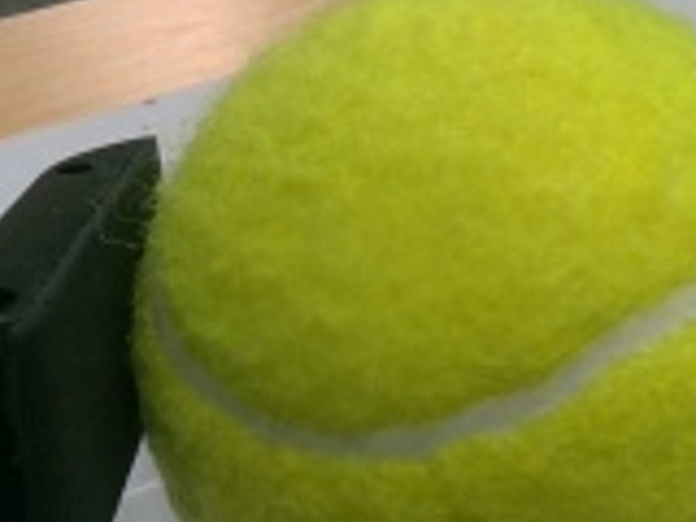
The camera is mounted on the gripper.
<question>From this vantage point, how far off is point column 263, row 467? A rough figure will do. Spell it out.</question>
<answer>Six centimetres.</answer>
<question>From where this photo was taken, how far away is point column 97, row 84? A rough figure will do. Spell it out.</question>
<answer>Forty centimetres.</answer>
<question>what is distance of point column 650, row 89 to the camera
A rough figure will do. Spell it out.</question>
<answer>Six centimetres.</answer>
